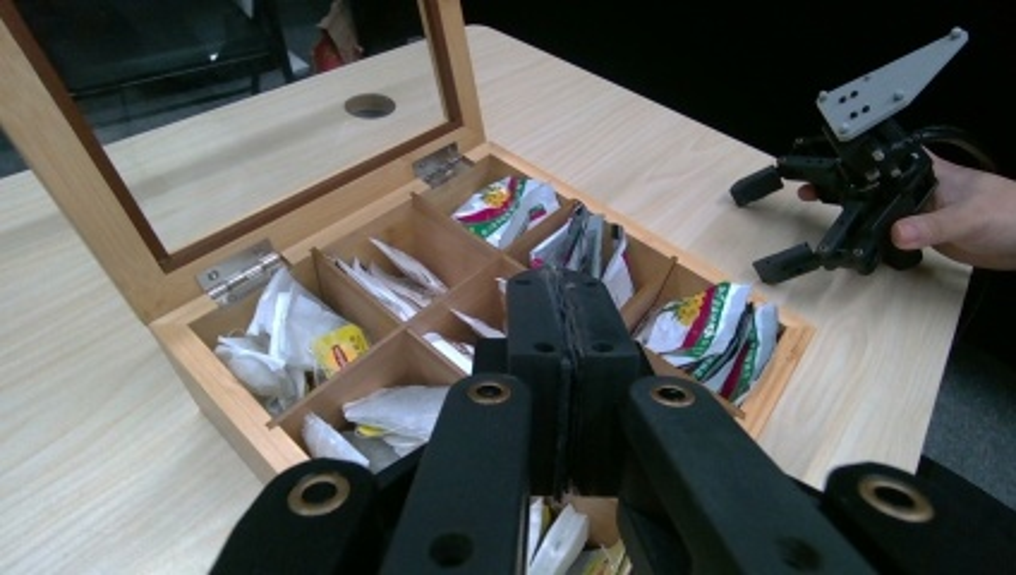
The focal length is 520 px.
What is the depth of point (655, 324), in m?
0.280
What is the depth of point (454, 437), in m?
0.063
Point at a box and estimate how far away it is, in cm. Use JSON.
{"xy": [382, 190], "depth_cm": 30.1}
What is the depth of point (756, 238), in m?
0.430
